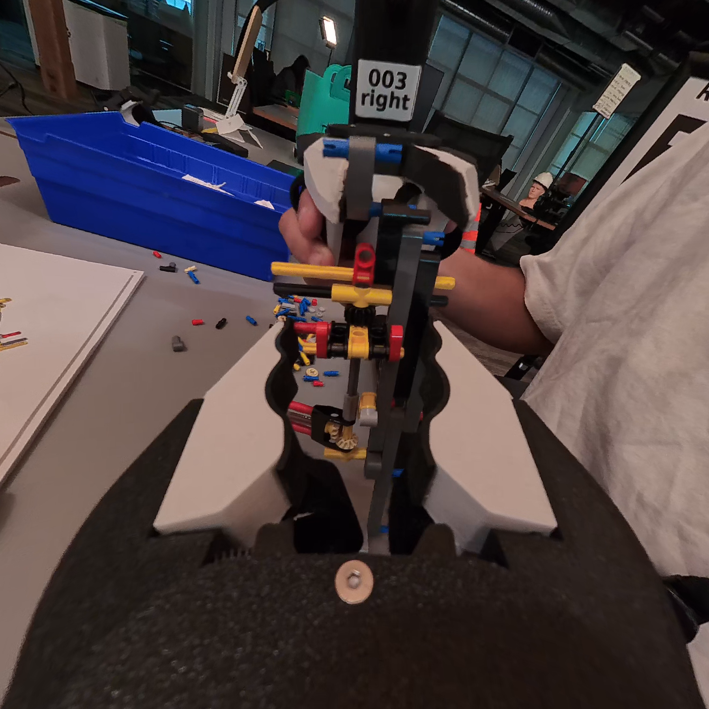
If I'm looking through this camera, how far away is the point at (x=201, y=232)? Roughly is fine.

41 centimetres

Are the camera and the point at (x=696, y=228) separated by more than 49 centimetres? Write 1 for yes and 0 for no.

0

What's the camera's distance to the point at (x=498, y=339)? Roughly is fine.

38 centimetres

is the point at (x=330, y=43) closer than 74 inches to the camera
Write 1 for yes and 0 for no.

0

